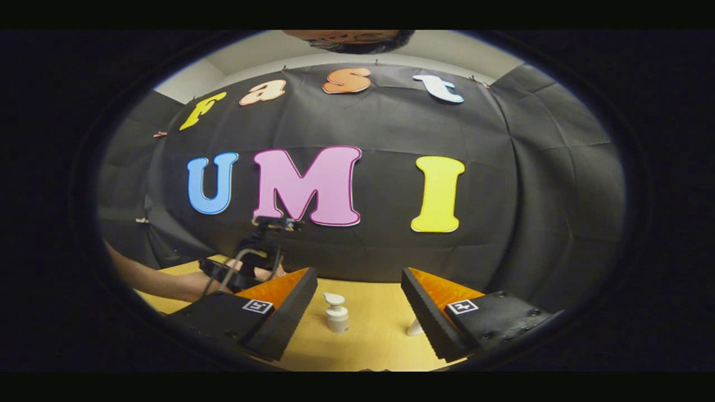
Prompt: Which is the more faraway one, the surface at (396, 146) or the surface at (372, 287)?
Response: the surface at (372, 287)

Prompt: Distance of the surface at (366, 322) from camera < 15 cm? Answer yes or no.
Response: no

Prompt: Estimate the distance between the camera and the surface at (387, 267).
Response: 53.7 cm

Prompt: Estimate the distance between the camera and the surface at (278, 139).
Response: 46.6 cm

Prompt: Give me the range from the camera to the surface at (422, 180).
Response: 46.2 cm

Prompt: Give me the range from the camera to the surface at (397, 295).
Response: 51.3 cm

